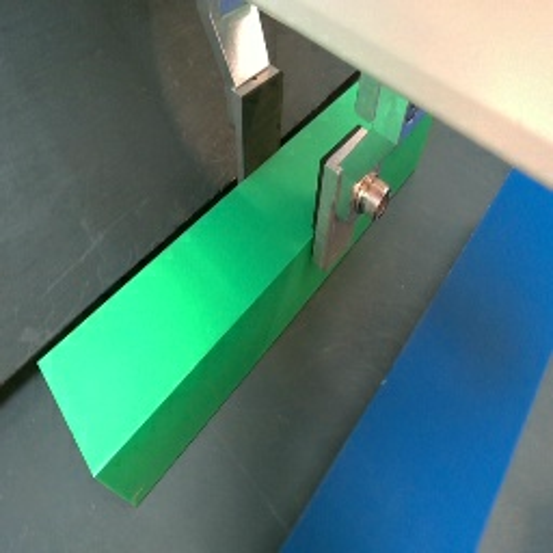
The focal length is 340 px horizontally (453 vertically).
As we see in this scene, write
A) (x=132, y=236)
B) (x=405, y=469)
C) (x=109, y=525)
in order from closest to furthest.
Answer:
(x=405, y=469) < (x=109, y=525) < (x=132, y=236)

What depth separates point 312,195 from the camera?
14.2cm

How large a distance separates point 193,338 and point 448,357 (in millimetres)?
83

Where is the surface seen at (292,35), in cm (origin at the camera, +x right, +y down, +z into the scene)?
(1.4, -11.3, 20.8)

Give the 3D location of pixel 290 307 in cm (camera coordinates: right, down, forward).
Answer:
(0.9, 0.9, 14.8)

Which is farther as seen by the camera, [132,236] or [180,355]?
[132,236]

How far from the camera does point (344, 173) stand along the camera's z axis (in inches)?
4.20

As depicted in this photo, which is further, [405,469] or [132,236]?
[132,236]

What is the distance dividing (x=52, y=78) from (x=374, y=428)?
0.522 feet

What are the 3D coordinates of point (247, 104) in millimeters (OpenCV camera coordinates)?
(-9, -50, 128)

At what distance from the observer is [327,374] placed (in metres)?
0.15

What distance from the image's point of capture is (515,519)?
122 mm

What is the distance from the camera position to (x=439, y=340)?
113 millimetres

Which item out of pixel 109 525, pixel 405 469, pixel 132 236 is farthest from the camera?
pixel 132 236

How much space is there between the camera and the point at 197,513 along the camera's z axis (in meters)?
0.12

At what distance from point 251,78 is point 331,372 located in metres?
0.10

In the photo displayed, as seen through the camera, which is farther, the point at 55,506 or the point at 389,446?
the point at 55,506

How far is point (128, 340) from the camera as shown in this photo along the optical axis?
0.11 m

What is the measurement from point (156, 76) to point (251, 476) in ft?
0.47

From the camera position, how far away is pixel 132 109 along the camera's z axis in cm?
15.7

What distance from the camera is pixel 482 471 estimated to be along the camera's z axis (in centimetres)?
9.4

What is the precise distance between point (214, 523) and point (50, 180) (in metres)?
0.12

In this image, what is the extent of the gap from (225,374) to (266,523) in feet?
0.14
